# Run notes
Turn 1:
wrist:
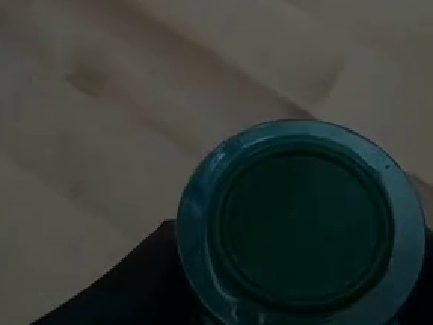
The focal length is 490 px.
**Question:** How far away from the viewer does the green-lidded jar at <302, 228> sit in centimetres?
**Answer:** 8.1 cm

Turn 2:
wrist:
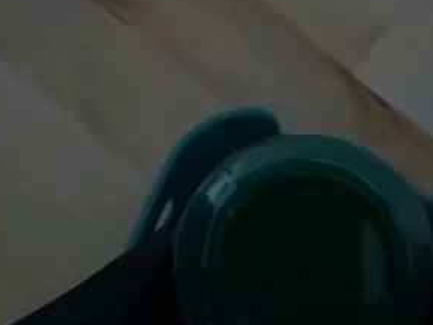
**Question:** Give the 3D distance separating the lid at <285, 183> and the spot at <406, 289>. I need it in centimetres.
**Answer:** 2.6 cm

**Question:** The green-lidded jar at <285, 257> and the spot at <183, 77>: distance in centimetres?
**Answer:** 14.7 cm

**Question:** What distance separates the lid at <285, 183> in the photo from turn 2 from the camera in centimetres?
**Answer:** 8.1 cm

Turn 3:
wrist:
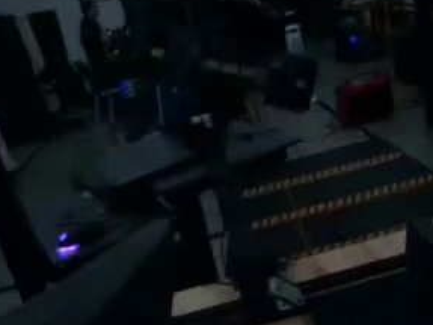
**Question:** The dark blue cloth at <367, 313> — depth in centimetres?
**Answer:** 82.3 cm

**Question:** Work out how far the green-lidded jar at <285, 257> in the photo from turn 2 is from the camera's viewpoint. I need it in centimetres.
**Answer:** 7.9 cm

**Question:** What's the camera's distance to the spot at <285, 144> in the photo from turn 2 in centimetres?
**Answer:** 8.6 cm

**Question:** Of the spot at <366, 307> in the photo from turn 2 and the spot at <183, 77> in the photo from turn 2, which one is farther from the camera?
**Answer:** the spot at <183, 77> in the photo from turn 2

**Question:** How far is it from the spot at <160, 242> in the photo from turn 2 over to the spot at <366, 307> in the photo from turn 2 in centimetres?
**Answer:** 3.9 cm

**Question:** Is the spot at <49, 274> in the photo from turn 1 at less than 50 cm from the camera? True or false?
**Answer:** true

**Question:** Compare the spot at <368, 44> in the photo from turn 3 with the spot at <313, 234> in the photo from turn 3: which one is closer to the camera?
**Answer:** the spot at <313, 234> in the photo from turn 3

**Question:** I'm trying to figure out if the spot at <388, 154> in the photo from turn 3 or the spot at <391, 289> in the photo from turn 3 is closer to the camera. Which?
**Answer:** the spot at <391, 289> in the photo from turn 3

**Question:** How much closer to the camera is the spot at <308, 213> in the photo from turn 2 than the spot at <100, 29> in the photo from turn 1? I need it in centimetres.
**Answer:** 16.7 cm

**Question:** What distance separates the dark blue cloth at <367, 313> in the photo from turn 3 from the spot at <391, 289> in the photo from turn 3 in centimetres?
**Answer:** 6.7 cm

